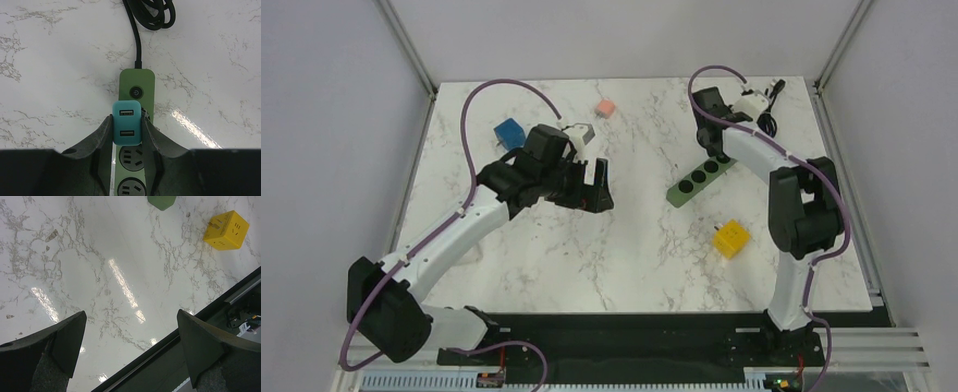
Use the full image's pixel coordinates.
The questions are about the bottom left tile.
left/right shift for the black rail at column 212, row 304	right by 216 mm
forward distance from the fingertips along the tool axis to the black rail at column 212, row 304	172 mm
